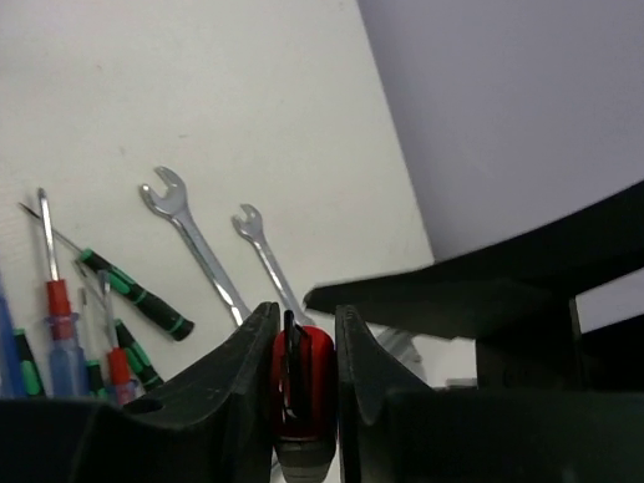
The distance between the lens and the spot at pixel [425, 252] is 76.1 centimetres.
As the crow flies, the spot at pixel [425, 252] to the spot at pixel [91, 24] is 54.2 centimetres.
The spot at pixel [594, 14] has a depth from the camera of 60.9 centimetres.
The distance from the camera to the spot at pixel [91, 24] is 38.0 centimetres.
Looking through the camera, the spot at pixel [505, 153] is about 70.2 centimetres away.
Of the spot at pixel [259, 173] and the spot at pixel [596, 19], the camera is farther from the spot at pixel [596, 19].
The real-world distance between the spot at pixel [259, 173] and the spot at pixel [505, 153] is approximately 39.1 centimetres.
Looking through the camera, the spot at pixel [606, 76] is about 61.5 centimetres away.
